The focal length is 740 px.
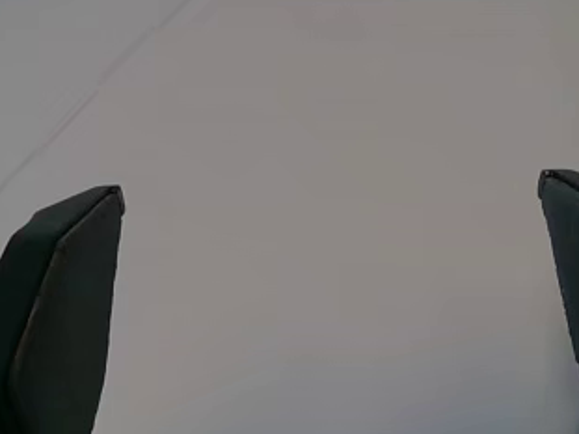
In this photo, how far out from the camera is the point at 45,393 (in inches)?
3.54

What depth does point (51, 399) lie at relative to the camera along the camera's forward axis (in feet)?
0.30

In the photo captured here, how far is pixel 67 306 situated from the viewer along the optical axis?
0.325ft

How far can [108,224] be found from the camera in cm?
11.6

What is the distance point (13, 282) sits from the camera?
3.63 inches
